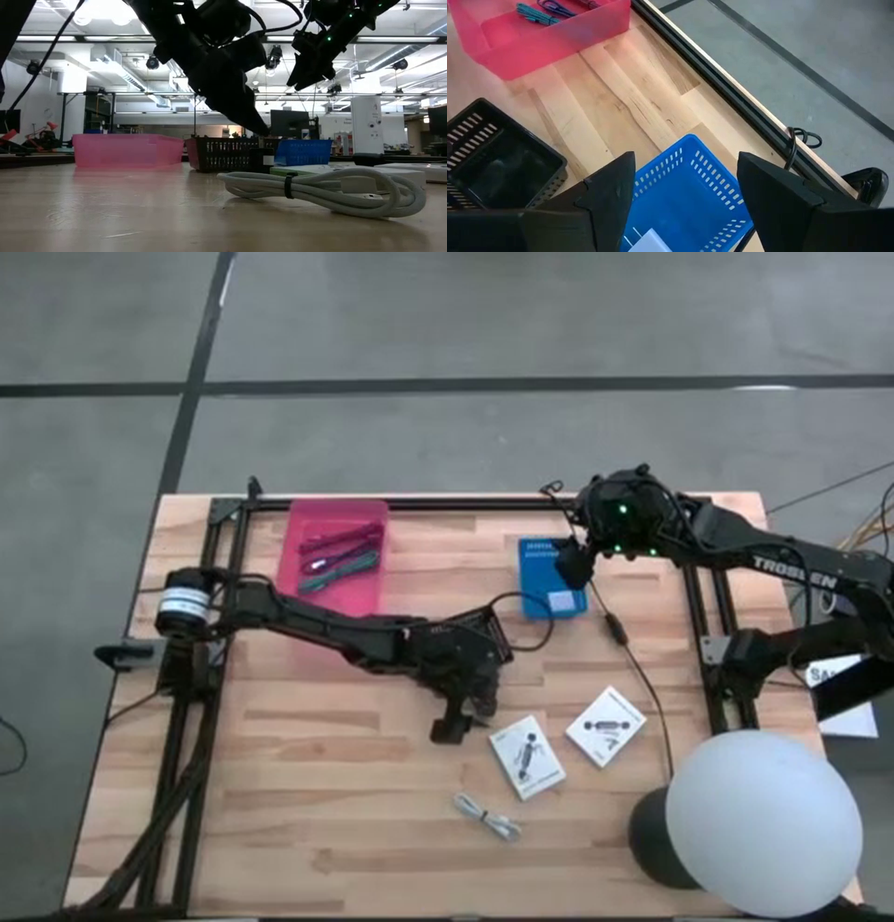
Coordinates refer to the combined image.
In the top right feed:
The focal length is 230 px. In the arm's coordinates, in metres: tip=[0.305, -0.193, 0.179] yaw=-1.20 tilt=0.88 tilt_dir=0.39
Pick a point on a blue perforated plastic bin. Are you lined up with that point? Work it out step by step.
Blue perforated plastic bin: at (688, 192)
Spot straight below the gripper: (681, 218)
Error right in the image ≈ 0.009 m
Error up in the image ≈ 0.030 m
Image right, in the arm's axes = (cos(yaw), sin(yaw)) = (cos(-1.20), sin(-1.20)) = (0.362, -0.932)
Image up, in the arm's axes = (-sin(yaw), cos(yaw)) = (0.932, 0.362)
Move = error right * image right + error up * image up = 0.009 * (0.362, -0.932) + 0.030 * (0.932, 0.362) = (0.031, 0.002) m
New position = tip + move = (0.305, -0.193) + (0.031, 0.002) = (0.336, -0.191) m
Length of the move = sqrt(0.031^2 + 0.002^2) = 0.031 m
Lined up (within 0.02 m)? 0.031 >= 0.02, so no
